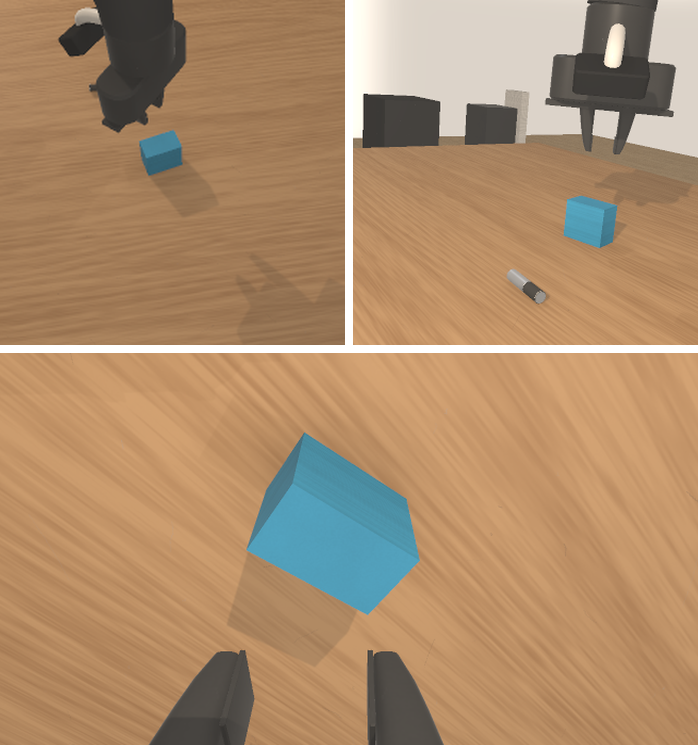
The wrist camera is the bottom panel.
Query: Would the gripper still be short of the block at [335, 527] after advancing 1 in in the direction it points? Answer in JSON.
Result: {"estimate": true}
